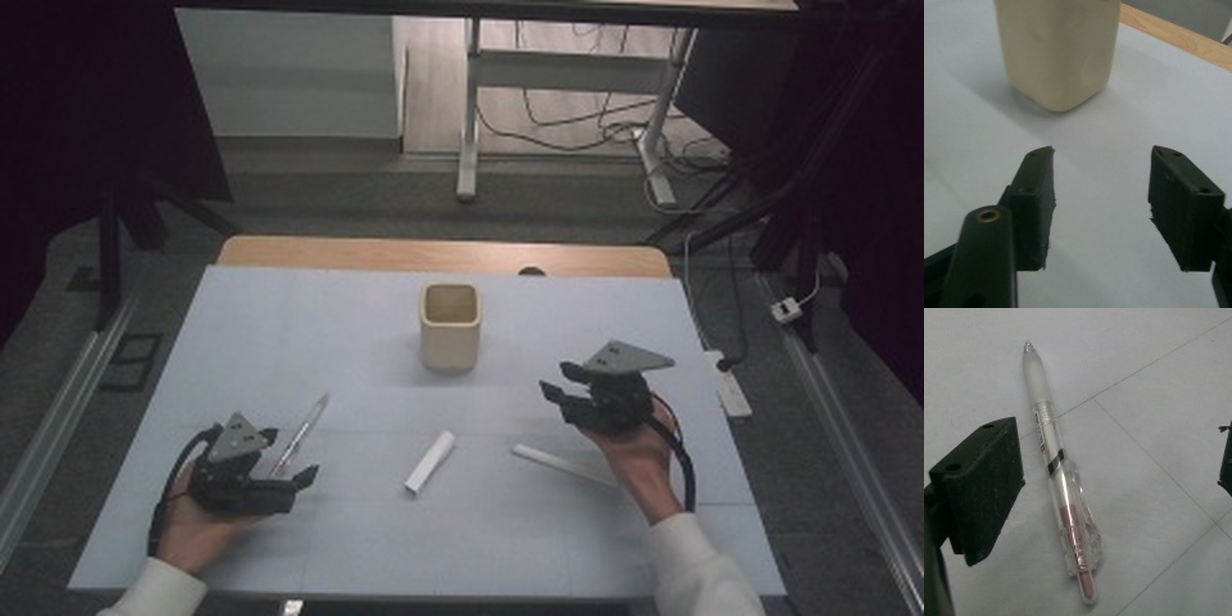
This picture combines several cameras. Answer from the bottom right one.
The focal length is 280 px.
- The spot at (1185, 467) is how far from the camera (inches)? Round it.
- It's about 5 in away.
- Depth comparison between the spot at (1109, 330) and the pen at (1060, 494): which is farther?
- Farther: the spot at (1109, 330)
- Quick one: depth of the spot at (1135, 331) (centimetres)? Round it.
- The depth is 18 cm.
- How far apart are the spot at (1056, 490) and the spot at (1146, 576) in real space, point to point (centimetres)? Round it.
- 5 cm or so.
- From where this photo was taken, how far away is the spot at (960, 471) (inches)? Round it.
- 3 in or so.
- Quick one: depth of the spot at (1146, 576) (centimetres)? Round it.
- It's 11 cm away.
